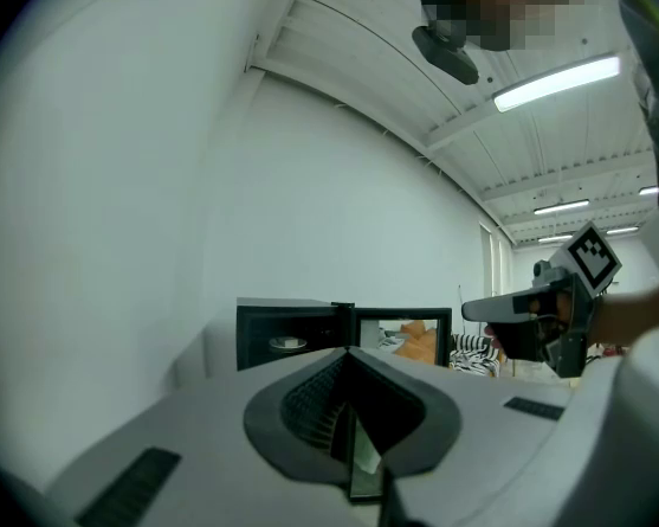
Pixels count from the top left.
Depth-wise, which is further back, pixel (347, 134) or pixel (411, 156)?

Pixel (411, 156).

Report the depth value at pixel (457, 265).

Close to 2.15 meters.

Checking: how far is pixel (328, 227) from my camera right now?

Looks like 1.25 meters.

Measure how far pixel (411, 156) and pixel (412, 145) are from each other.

The distance is about 0.16 meters.

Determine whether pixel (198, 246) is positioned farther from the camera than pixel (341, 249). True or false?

False

